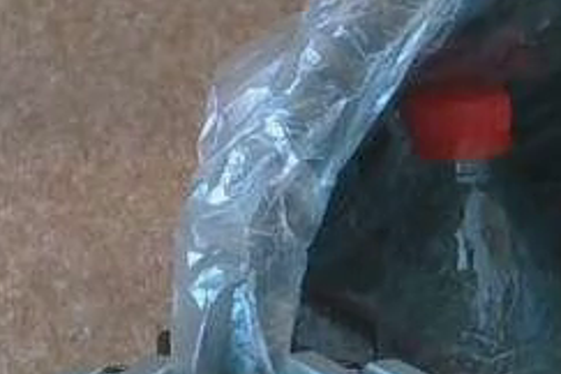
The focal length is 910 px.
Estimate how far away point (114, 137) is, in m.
0.44
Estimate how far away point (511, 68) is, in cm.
21.1
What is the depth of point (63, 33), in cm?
45.4
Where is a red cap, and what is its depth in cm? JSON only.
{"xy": [455, 121], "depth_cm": 21.4}
